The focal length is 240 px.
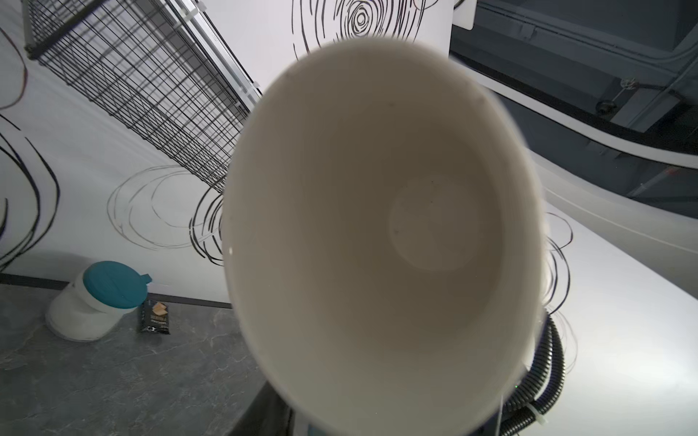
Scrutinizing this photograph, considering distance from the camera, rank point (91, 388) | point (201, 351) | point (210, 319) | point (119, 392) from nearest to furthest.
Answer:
1. point (91, 388)
2. point (119, 392)
3. point (201, 351)
4. point (210, 319)

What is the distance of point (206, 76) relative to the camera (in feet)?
1.130

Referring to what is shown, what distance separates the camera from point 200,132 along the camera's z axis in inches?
15.14

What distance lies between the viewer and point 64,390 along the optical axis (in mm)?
305

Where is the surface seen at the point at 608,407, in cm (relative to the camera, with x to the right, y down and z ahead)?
(62.4, 41.1, 57.8)

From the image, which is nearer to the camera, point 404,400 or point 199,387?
point 404,400

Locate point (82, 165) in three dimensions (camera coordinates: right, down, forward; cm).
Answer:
(-38.1, -7.6, 35.1)

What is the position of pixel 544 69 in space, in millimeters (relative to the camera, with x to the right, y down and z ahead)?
(1582, -1138, 1945)

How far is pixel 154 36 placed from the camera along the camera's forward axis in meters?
0.287

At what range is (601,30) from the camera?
1.590 m

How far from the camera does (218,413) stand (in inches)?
17.88

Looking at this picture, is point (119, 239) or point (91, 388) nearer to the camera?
point (91, 388)

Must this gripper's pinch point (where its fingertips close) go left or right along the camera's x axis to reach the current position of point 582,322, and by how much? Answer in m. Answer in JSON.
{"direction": "right", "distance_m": 0.627}

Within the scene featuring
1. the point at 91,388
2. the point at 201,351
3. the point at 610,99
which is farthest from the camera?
the point at 610,99

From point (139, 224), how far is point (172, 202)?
65mm

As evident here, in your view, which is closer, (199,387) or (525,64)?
(199,387)

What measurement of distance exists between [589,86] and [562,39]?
14.84 inches

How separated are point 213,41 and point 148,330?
470mm

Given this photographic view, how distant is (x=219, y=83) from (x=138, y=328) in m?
0.425

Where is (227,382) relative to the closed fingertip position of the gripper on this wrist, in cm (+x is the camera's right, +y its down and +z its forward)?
(-25.4, 27.0, 42.6)

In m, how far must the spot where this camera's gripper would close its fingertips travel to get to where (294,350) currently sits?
0.030

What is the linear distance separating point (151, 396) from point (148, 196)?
1.007ft

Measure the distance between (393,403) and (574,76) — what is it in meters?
2.667

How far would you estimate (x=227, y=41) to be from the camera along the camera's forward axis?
0.351 meters

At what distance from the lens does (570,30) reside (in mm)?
1697

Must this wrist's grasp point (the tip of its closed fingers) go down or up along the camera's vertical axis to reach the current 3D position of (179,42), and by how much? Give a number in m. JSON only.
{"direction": "up", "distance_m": 0.260}

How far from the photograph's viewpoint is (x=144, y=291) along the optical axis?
1.321 ft
